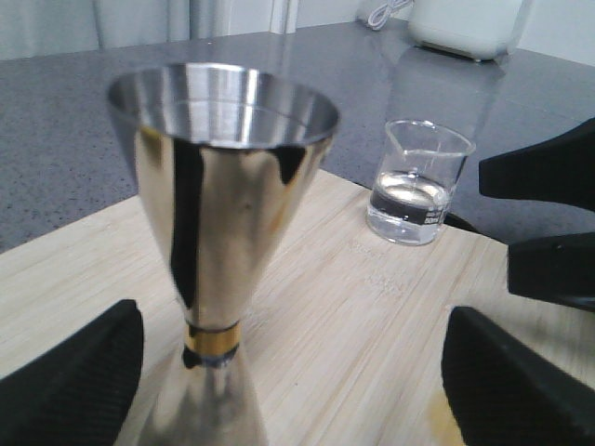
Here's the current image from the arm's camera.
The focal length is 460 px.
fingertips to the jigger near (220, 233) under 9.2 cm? yes
